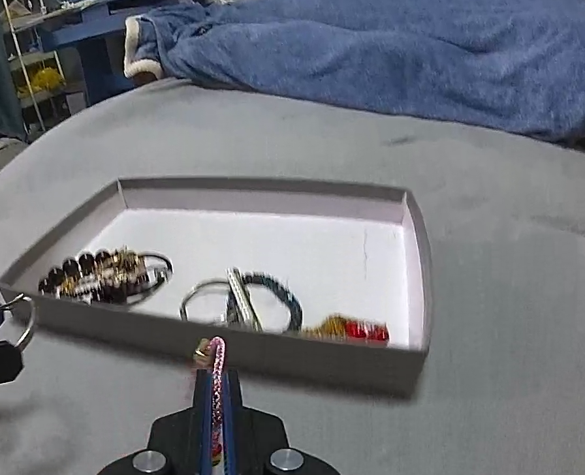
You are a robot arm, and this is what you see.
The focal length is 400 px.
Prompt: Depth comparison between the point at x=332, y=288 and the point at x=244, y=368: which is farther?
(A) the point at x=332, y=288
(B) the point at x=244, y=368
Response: A

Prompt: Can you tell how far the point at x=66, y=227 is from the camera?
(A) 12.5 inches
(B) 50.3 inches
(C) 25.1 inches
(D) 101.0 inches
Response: A

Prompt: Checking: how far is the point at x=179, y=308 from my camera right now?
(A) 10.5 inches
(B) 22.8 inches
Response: A

